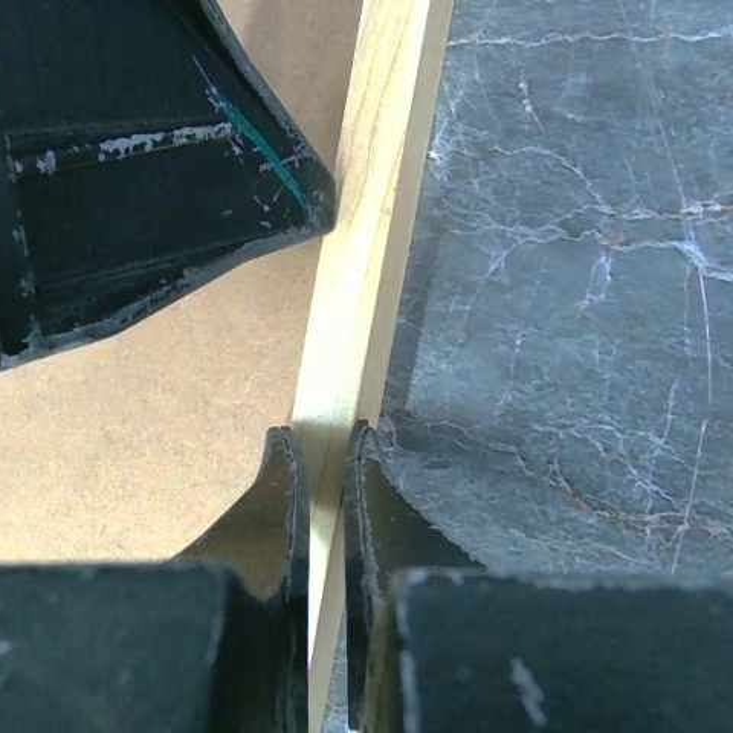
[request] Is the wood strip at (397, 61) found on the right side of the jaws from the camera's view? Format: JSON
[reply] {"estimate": true}
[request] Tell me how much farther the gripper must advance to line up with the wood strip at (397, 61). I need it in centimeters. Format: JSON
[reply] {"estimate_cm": 5}
